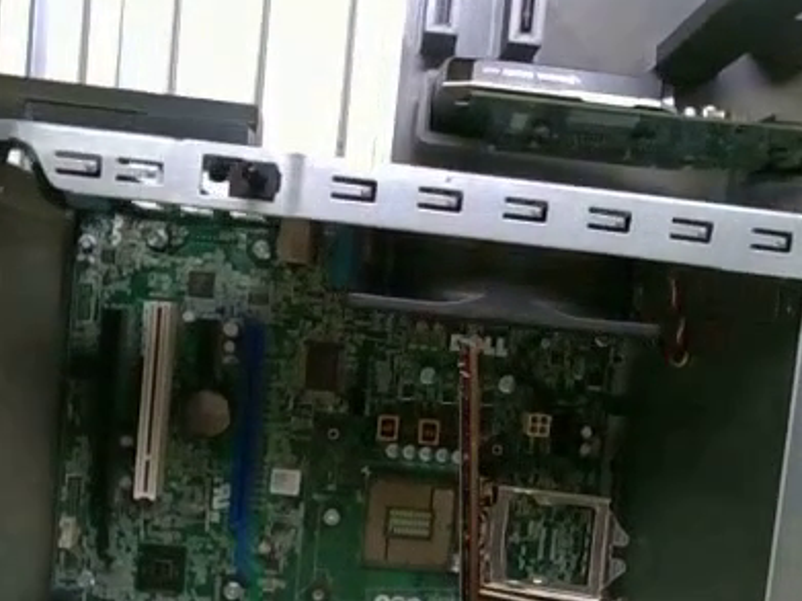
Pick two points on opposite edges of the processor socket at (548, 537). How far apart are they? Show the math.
Actual span ≈ 4.8 cm
Opposite edges: (542, 598), (553, 490)
Span in pixels = √((553 - 542)² + (598 - 490)²) = 109 px
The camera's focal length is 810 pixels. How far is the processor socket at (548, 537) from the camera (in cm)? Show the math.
Distance from the camera = focal length · actual span / span in pixels = 810 · 4.8 / 109 = 35.7 cm
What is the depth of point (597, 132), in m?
0.321
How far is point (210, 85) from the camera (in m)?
0.363
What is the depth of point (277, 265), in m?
0.362
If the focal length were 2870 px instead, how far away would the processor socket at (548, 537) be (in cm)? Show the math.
Distance from the camera = focal length · actual span / span in pixels = 2870 · 4.8 / 109 = 126.4 cm
